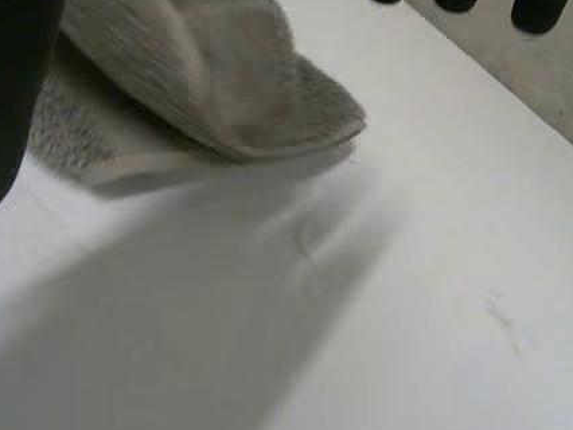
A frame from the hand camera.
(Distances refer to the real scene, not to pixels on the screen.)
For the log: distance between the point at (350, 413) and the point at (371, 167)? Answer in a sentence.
distance from the point at (350, 413) to the point at (371, 167) is roughly 6.0 inches

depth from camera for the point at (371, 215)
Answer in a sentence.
Relative to the camera, the point at (371, 215) sits at a depth of 11.0 inches.

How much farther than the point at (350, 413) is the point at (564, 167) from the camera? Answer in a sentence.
The extra depth of the point at (564, 167) over the point at (350, 413) is 12.1 inches.

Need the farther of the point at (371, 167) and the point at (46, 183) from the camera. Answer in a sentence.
Out of the point at (371, 167) and the point at (46, 183), the one further from the camera is the point at (371, 167).

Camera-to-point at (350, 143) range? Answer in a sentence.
The picture puts the point at (350, 143) at a depth of 12.3 inches.

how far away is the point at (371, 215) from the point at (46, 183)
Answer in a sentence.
The distance from the point at (46, 183) to the point at (371, 215) is 6.3 inches.

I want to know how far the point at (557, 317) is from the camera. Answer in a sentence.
In camera coordinates, the point at (557, 317) has a depth of 12.4 inches.

